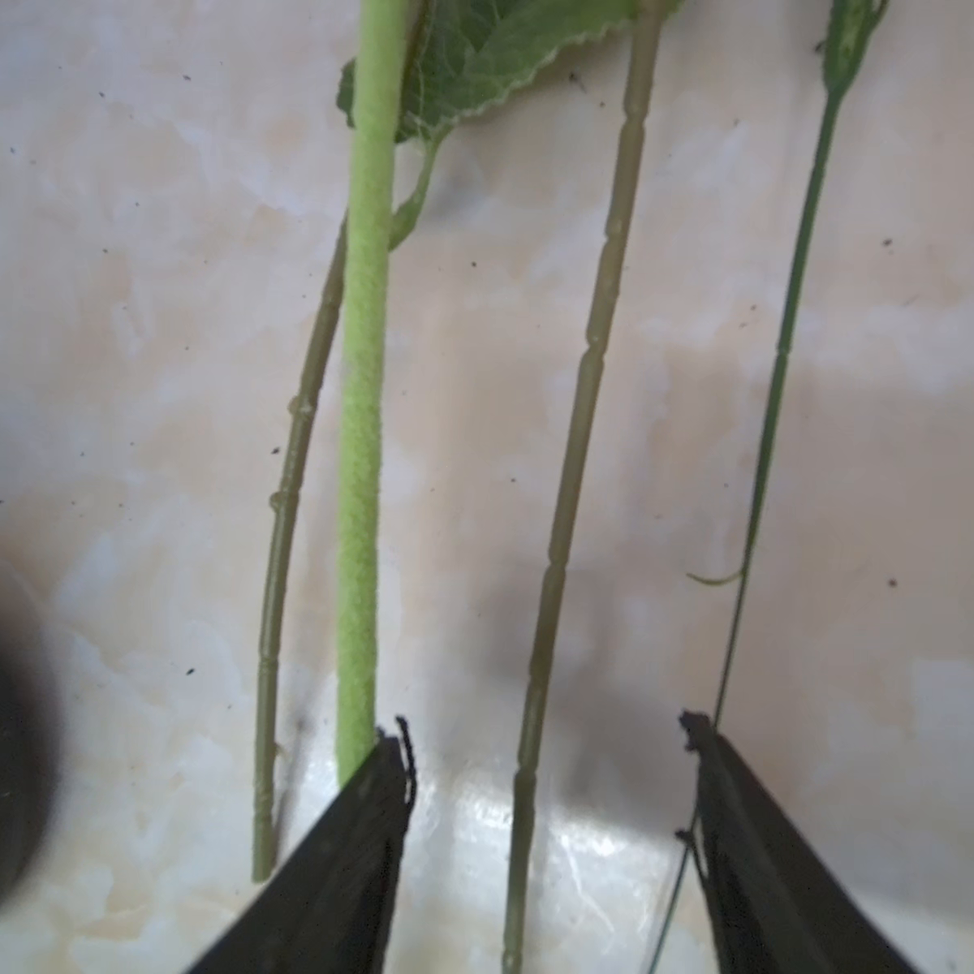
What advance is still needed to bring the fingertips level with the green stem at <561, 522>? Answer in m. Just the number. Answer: 0.038
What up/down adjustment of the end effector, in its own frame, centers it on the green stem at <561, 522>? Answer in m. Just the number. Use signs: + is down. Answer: -0.025
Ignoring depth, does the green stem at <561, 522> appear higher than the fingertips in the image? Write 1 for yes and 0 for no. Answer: 1
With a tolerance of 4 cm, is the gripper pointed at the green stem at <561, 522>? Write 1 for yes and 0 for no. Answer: 1
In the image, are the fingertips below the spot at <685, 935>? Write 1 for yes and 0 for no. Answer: 0
